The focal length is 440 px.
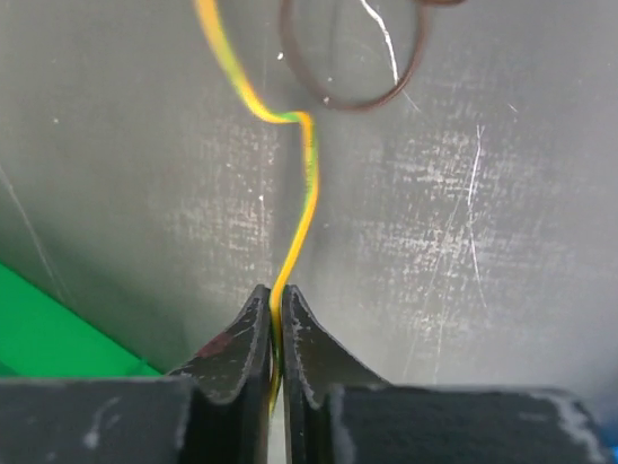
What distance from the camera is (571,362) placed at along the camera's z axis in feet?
0.605

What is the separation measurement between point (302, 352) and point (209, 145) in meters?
0.097

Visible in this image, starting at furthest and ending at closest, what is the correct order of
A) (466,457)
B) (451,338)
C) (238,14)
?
(451,338), (238,14), (466,457)

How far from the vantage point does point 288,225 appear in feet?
0.559

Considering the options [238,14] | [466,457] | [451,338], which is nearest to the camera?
[466,457]

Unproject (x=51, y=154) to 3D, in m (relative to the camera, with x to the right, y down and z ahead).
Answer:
(-0.100, -0.030, 0.166)

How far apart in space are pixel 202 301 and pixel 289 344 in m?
0.098

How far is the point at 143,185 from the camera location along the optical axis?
16.8 cm

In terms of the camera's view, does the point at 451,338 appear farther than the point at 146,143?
Yes

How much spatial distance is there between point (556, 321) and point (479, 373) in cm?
3.7

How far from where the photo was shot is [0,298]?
0.163m

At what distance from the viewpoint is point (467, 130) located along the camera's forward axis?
0.154 m

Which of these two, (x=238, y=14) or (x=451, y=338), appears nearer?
(x=238, y=14)

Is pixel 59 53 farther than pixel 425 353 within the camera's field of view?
No

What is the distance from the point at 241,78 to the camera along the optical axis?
0.152 m

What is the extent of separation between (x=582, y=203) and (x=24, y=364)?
0.203 meters

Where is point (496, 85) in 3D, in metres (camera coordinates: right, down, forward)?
(0.062, -0.048, 0.148)

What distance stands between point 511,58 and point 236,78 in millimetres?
91

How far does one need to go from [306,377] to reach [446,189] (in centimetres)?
10.7

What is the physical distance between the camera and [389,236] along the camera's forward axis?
169mm

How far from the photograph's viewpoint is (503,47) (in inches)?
5.66

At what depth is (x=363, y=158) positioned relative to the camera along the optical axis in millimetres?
159

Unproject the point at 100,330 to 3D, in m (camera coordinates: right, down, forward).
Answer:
(-0.094, 0.044, 0.194)
